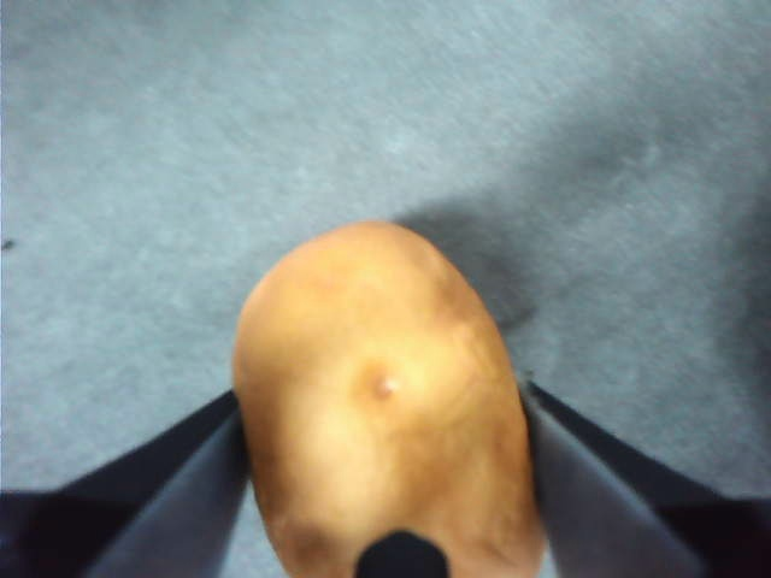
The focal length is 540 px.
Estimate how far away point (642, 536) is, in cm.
8.0
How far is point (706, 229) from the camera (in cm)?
14.5
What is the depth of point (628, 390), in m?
0.15
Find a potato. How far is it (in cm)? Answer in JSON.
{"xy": [382, 414], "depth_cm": 8.9}
